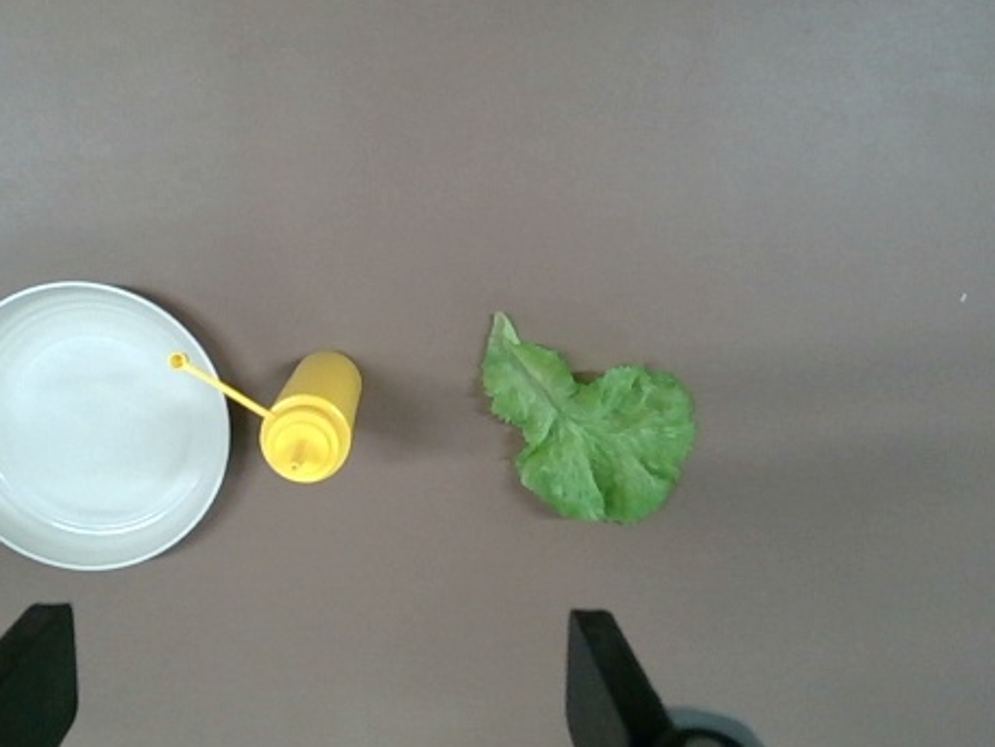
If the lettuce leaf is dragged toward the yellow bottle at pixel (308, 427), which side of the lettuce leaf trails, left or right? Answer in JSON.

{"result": "right"}

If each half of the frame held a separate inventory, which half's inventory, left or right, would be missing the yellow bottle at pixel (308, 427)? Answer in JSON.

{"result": "right"}

